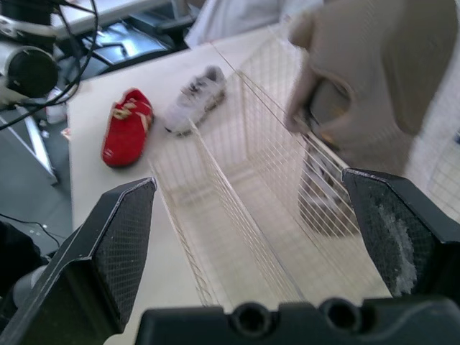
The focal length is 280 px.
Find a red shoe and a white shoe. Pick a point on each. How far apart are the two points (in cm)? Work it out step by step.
Red shoe: pixel (131, 115), depth ≈ 49.0 cm
White shoe: pixel (203, 93), depth ≈ 51.5 cm
Difference in the image plane ≈ 13.2 cm
Depth difference = 51.5 - 49.0 = 2.5 cm
Total distance = √(difference in the image plane² + depth difference²) = √(13.2² + 2.5²) = 13.4 cm
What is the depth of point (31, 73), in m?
0.346
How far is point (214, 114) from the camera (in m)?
0.560
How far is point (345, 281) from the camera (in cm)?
32.8
